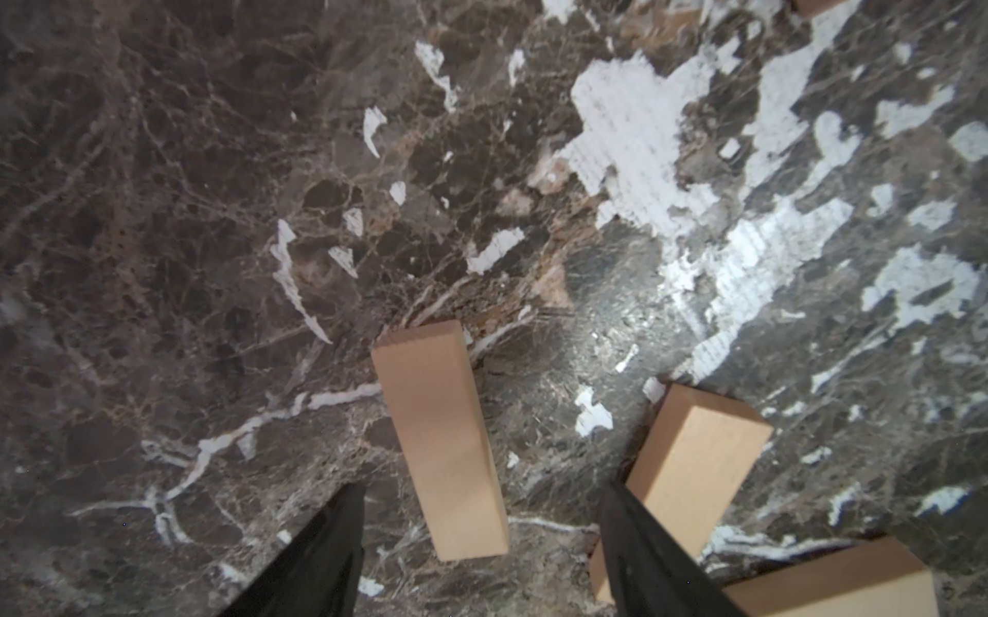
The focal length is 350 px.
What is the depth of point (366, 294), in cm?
12.0
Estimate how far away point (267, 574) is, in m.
0.062
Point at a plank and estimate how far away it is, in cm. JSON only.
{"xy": [438, 443], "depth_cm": 12.0}
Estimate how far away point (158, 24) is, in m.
0.098
